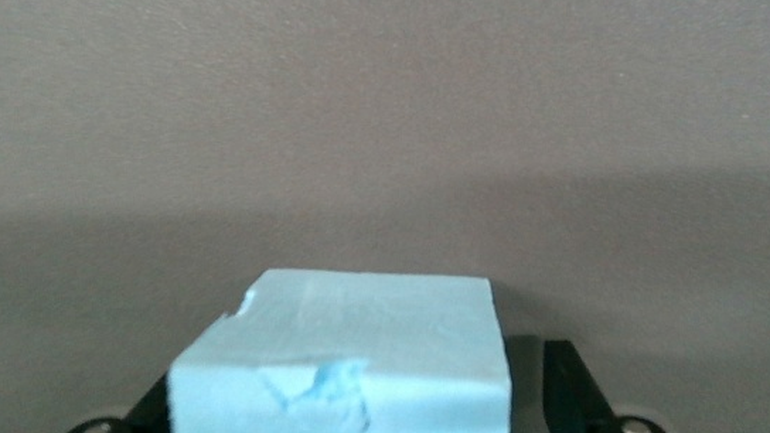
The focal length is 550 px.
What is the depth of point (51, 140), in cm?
15.2
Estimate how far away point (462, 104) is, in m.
0.147
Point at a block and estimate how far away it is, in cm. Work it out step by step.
Location: (350, 387)
Edge pixels: (169, 387), (510, 387)
Span in the image = 510 - 169 = 341 px
Physical span ≈ 6.2 cm
Distance = focal length · physical span / span in the image = 550 · 6.2 / 341 = 10.0 cm
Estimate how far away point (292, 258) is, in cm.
15.4
